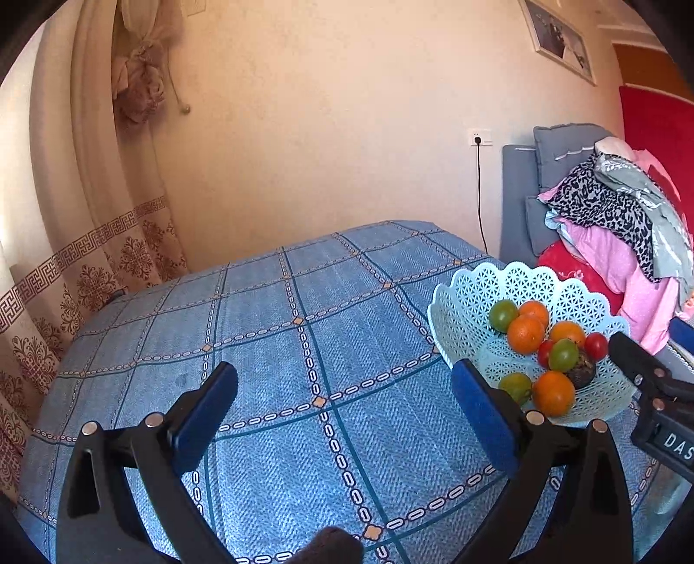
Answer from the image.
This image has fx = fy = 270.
the point at (527, 226) vs the point at (406, 447) closest = The point at (406, 447)
the point at (407, 173) range from camera = 1.140 m
the point at (422, 446) depth estimate = 0.172 m
the point at (380, 182) distance to camera = 1.134 m
the point at (256, 273) camera distance = 0.476 m
the point at (367, 274) camera range = 0.396 m
